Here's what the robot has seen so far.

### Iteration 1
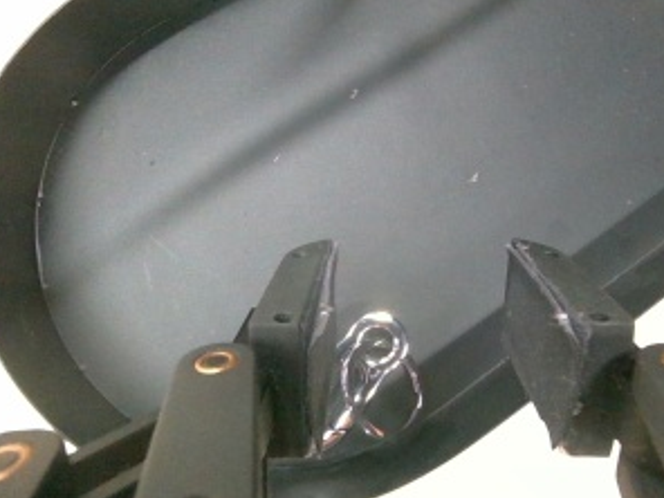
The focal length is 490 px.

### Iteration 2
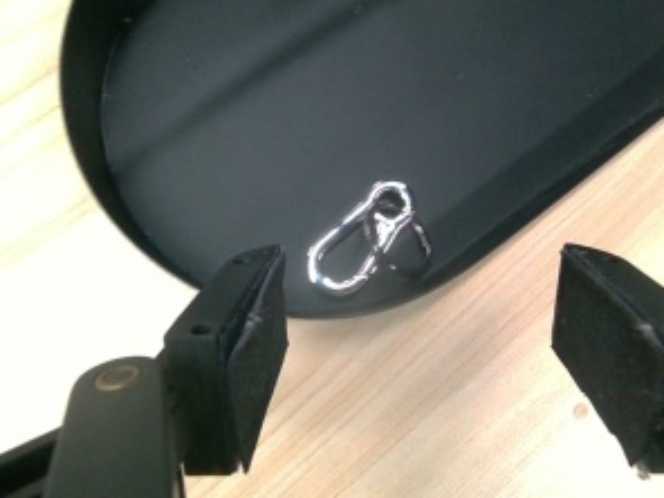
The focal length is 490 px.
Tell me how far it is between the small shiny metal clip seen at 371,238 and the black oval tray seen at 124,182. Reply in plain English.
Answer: The estimated distance from the black oval tray seen at 124,182 to the small shiny metal clip seen at 371,238 is 8.8 centimetres.
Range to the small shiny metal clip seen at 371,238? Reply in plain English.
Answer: The small shiny metal clip seen at 371,238 is at a depth of 18.0 centimetres.
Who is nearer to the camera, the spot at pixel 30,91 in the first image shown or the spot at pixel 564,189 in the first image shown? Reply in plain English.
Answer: Of the spot at pixel 30,91 in the first image shown and the spot at pixel 564,189 in the first image shown, the one in front from the camera's view is the spot at pixel 30,91 in the first image shown.
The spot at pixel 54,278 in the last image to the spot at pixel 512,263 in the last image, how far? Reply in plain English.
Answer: In the real scene, the spot at pixel 54,278 in the last image and the spot at pixel 512,263 in the last image are separated by 16.3 centimetres, point to point.
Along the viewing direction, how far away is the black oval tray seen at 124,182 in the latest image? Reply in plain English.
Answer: Looking through the camera, the black oval tray seen at 124,182 in the latest image is about 17.5 centimetres away.
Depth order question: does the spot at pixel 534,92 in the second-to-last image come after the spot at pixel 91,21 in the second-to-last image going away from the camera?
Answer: Yep.
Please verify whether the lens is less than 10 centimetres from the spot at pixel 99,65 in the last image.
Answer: Nope.
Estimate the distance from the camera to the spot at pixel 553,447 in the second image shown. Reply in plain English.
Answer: The camera sees the spot at pixel 553,447 in the second image shown at a depth of 17.9 centimetres.
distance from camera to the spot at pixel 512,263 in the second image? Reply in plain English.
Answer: The distance between the camera and the spot at pixel 512,263 in the second image comes out to 18.5 centimetres.
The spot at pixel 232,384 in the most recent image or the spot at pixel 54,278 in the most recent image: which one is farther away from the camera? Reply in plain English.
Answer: When the spot at pixel 232,384 in the most recent image and the spot at pixel 54,278 in the most recent image are compared by camera distance, the farther is the spot at pixel 54,278 in the most recent image.
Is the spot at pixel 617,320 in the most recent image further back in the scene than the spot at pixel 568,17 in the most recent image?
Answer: Nope.
